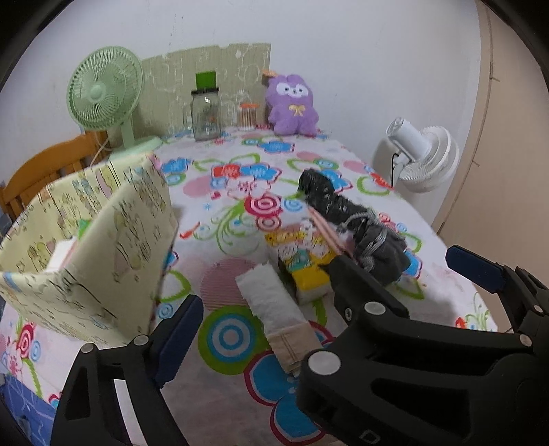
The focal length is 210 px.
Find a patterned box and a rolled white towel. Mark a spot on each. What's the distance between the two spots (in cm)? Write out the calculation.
Patterned box: at (103, 240), depth ~ 9.2 cm
Rolled white towel: at (271, 298), depth ~ 15.2 cm
Offset across the image ~ 10.6 cm
Depth offset = 15.2 - 9.2 = 6.0 cm
Total distance = sqrt(offset across the image**2 + depth offset**2) = sqrt(10.6**2 + 6.0**2) = 12.2 cm
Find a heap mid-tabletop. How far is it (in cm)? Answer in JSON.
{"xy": [380, 248], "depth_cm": 17.0}
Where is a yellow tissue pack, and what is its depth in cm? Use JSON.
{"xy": [302, 261], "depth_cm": 16.9}
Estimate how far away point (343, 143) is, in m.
0.701
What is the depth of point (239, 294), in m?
0.173
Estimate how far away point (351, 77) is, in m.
0.521
